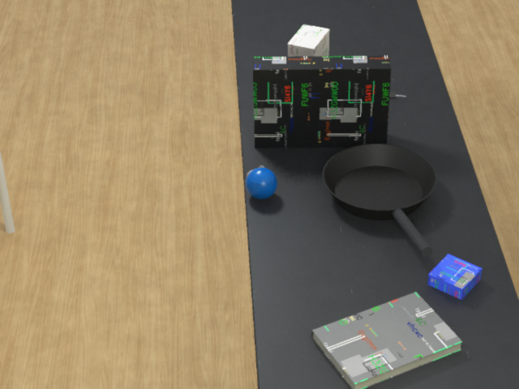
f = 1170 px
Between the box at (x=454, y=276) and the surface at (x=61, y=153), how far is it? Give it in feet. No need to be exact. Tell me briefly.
Close to 7 feet.

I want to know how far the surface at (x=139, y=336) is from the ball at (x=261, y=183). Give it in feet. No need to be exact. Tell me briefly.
Estimated: 3 feet.

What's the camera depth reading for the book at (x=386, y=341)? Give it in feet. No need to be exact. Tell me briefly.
Around 7 feet.

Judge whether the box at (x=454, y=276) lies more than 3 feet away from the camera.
yes

